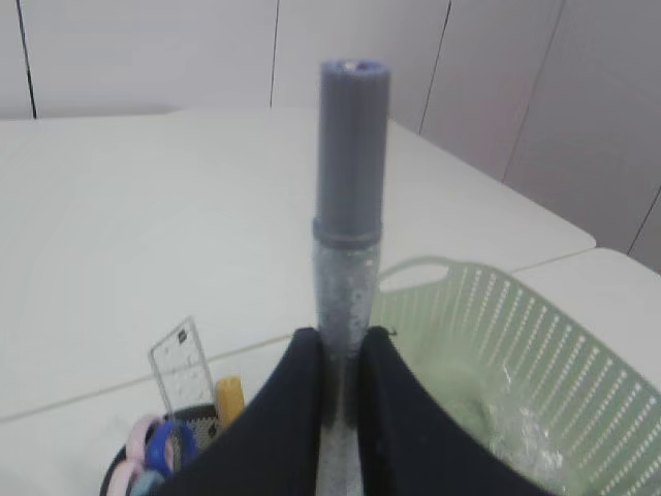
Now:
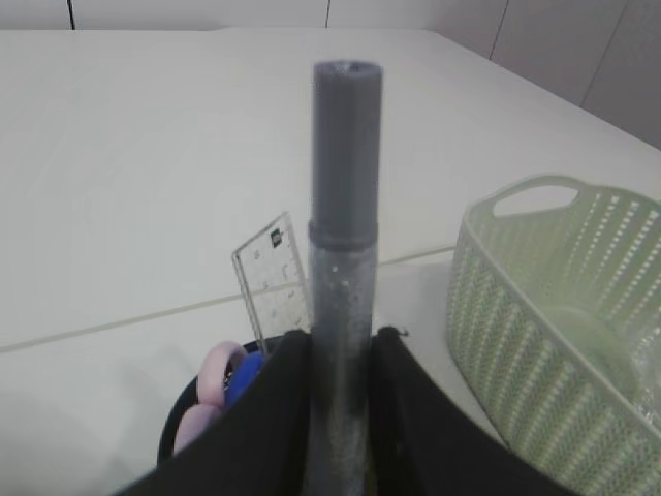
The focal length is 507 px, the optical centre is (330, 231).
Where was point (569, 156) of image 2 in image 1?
[474, 224]
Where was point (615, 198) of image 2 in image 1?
[478, 272]
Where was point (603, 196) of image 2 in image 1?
[469, 270]
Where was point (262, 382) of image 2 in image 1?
on the gripper
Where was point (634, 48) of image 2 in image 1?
[546, 116]
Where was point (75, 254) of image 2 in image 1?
[35, 336]
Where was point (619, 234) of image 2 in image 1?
[486, 299]
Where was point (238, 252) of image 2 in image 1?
[152, 351]
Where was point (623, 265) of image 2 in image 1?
[491, 325]
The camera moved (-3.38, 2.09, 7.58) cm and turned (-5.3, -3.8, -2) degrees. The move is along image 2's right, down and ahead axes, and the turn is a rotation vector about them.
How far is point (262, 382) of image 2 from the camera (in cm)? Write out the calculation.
In image 1: it moves with the camera, so can't triangulate
Depth by eye ≈ 9.2 cm
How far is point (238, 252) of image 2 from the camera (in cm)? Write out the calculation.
In image 1: (152, 351)
Lens distortion: small
With the camera's turn undone = (152, 351) rotated by (5.3, 3.8, 2) degrees = (188, 295)
Disparity in x = 188 − 238 = -50 px
Pixels from centre = 188 − 330 = -142 px
Depth = (focal length × move right − pixels from centre × move ahead) ÷ disparity = (507 × (-3.38) − (-142) × 7.58) ÷ (-50) = (-1713.66 − (-1076.36)) ÷ (-50) = -637.3 ÷ (-50) = 12.7 cm
